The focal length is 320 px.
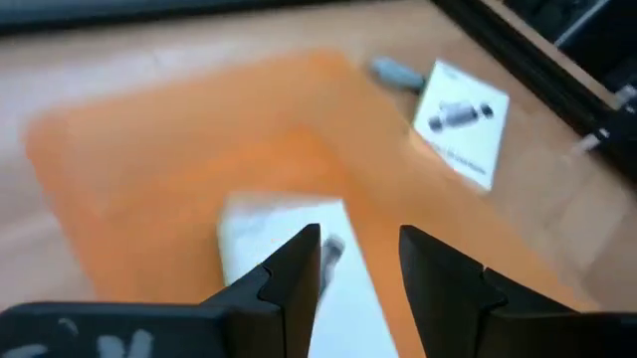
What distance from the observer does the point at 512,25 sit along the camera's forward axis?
502 mm

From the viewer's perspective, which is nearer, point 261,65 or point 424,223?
point 424,223

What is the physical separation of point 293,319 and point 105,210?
170mm

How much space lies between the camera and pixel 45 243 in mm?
170

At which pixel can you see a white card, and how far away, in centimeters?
(258,234), 18.8 centimeters

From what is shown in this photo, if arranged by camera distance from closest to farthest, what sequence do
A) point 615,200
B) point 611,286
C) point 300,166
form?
point 300,166
point 611,286
point 615,200

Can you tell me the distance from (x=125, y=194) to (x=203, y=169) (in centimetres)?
4.9

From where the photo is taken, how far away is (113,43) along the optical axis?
0.254 m

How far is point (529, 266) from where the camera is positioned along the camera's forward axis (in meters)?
0.264

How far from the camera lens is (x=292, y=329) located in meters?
0.066

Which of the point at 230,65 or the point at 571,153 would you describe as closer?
the point at 230,65

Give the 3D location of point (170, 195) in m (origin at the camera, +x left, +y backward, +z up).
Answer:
(0.095, -0.203, -0.008)

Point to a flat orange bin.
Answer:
[199, 149]

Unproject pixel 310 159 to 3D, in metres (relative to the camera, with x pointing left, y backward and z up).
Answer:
(0.009, -0.254, 0.018)

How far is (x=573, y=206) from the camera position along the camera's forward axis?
324 mm

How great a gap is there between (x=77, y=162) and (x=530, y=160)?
1.321 ft

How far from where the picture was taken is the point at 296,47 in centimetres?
32.6

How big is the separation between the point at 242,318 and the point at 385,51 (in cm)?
38.3

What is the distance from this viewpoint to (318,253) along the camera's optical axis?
94 mm
